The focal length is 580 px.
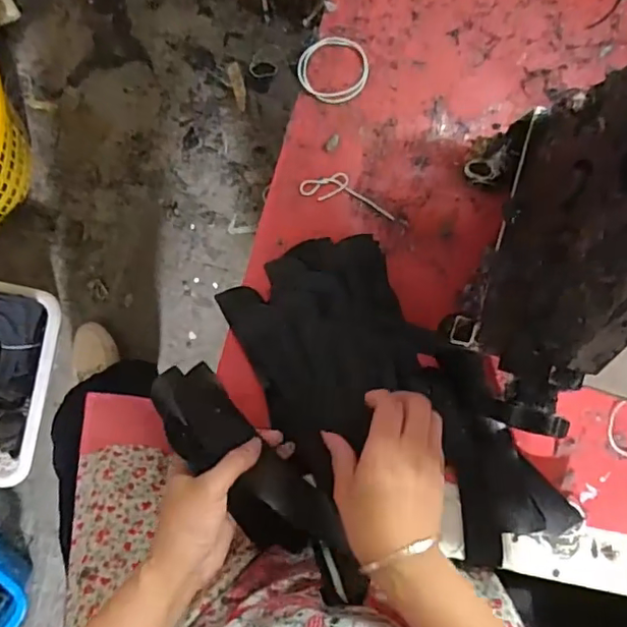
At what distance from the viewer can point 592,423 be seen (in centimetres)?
50.7

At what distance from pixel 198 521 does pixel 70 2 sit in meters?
1.152

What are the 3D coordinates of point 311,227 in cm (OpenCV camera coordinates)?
(-0.1, -7.2, 48.8)

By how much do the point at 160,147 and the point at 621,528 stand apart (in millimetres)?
1015

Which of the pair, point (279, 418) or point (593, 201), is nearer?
point (593, 201)

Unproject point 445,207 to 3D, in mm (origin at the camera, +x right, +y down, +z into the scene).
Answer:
(114, -92, 503)

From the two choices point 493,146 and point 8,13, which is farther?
point 8,13

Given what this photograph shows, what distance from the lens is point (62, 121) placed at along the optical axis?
117.2 centimetres

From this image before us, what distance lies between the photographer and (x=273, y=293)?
1.584 ft

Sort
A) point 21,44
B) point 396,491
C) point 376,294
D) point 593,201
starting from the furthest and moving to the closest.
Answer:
point 21,44 > point 376,294 > point 396,491 > point 593,201

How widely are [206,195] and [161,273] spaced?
18.1 centimetres

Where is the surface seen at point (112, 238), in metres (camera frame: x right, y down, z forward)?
(-0.403, -0.150, 1.170)

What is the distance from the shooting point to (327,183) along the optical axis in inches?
19.18

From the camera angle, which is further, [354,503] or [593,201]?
[354,503]

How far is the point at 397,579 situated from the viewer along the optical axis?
372 millimetres

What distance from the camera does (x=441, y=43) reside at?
1.663ft

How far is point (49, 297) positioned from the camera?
3.484 feet

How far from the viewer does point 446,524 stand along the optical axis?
1.712ft

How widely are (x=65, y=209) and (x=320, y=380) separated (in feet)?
2.947

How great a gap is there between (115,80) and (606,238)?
1.119 meters

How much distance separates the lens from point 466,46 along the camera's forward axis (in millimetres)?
510

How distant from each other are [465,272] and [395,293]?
0.064 metres

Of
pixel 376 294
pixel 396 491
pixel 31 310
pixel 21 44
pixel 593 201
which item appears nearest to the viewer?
pixel 593 201
